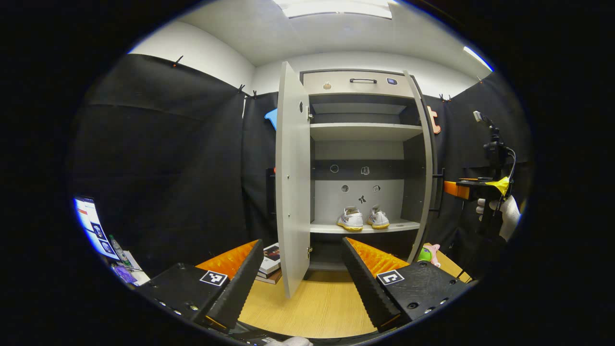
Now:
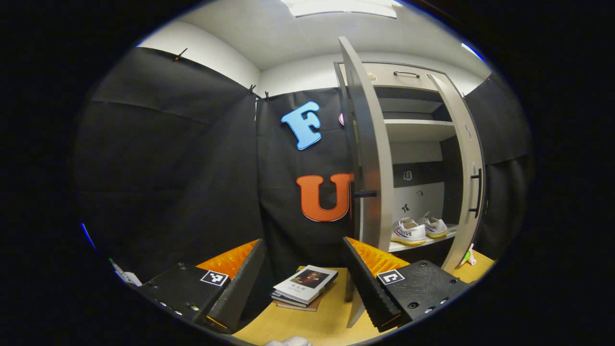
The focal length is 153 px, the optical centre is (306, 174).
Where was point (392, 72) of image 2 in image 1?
[351, 79]
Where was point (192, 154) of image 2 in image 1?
[188, 146]
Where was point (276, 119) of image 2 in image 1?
[261, 116]
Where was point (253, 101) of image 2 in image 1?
[242, 99]
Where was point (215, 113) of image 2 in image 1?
[207, 112]
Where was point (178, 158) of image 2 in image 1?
[177, 150]
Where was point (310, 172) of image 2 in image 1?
hidden
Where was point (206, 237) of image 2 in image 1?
[196, 213]
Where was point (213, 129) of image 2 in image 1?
[205, 125]
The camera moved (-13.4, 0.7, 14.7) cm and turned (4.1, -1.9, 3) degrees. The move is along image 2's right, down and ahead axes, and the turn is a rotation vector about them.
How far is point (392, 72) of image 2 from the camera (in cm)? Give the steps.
In image 1: (351, 79)
Lens distortion: too large to triangulate
Estimated depth ≈ 36.3 cm
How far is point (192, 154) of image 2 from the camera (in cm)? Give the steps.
In image 1: (188, 146)
Lens distortion: too large to triangulate
Estimated depth ≈ 55.3 cm
